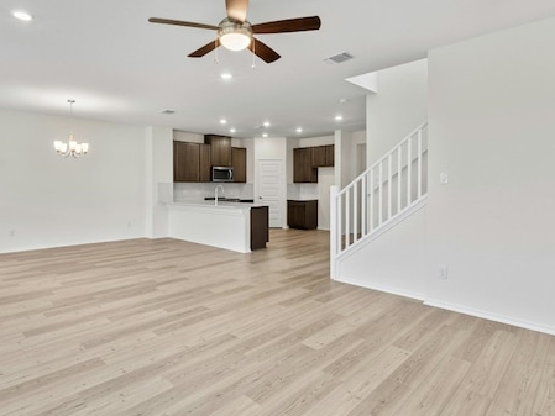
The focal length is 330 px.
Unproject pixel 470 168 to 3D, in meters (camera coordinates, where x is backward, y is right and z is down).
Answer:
(-3.52, 1.93, -0.41)

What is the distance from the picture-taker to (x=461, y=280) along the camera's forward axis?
363 centimetres

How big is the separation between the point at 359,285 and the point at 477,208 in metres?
1.70

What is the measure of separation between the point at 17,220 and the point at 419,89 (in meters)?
7.44

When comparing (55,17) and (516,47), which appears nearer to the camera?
(55,17)

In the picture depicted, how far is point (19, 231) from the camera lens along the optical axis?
6.17 m

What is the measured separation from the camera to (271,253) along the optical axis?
6.49 meters

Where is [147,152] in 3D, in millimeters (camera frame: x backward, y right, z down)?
(-7961, -3242, -1390)

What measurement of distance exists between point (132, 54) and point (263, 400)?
138 inches

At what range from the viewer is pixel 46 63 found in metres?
3.62

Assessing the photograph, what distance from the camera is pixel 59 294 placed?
3895mm

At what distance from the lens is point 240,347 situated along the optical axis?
2756 millimetres

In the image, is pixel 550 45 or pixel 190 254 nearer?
pixel 550 45

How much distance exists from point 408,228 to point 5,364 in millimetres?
4034

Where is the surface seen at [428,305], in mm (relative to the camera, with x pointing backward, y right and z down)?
(-3802, 1610, 1044)

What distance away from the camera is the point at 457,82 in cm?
351

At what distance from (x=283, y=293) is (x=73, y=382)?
240 centimetres

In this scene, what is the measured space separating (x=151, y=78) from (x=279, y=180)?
237 inches

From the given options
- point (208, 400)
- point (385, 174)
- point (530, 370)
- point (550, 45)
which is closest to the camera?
point (208, 400)

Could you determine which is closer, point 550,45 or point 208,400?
point 208,400

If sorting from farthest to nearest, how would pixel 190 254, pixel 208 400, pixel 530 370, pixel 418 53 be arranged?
1. pixel 190 254
2. pixel 418 53
3. pixel 530 370
4. pixel 208 400

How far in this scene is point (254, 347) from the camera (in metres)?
2.76

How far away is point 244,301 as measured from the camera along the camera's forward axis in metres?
3.81
